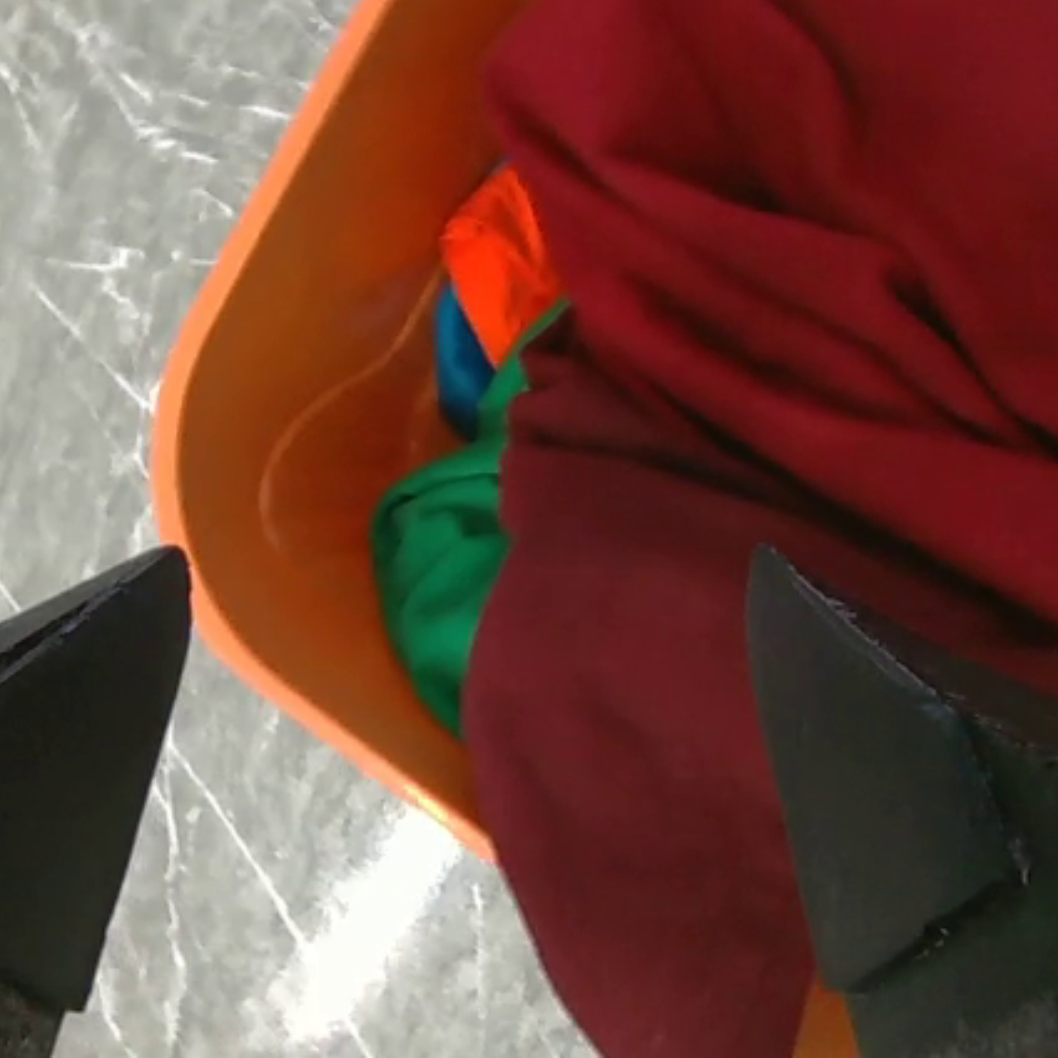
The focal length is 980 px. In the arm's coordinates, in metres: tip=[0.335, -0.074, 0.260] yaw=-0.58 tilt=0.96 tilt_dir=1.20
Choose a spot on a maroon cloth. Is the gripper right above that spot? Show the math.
Maroon cloth: at (889, 150)
Spot straight below the gripper: (583, 553)
Offset right in the image ≈ 0.070 m
Offset up in the image ≈ 0.089 m
Image right, in the arm's axes = (cos(yaw), sin(yaw)) = (cos(-0.58), sin(-0.58)) = (0.836, -0.548)
Image up, in the arm's axes = (-sin(yaw), cos(yaw)) = (0.548, 0.836)
Move = offset right × image right + offset up × image up = 0.070 × (0.836, -0.548) + 0.089 × (0.548, 0.836) = (0.107, 0.036) m
Target = tip + move = (0.335, -0.074) + (0.107, 0.036) = (0.442, -0.038) m
Length of the move = √(0.107² + 0.036²) = 0.113 m
Lined up (within 0.02 m)? 0.113 ≥ 0.02, so no
